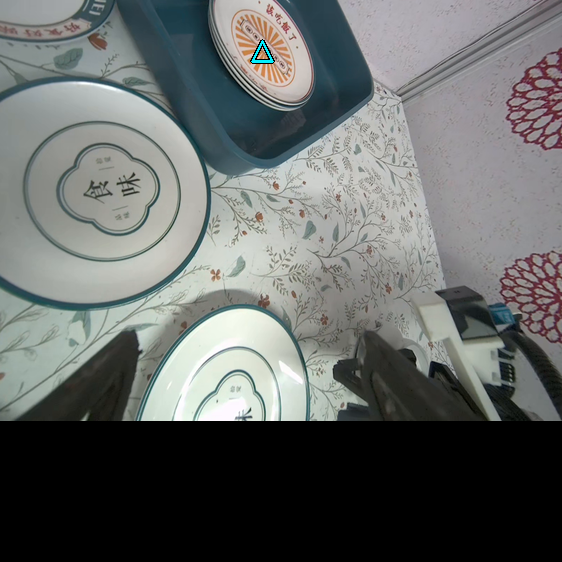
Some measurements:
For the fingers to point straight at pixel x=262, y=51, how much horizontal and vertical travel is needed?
2.6 centimetres right / 12.5 centimetres up
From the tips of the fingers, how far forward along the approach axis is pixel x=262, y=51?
32.8 centimetres
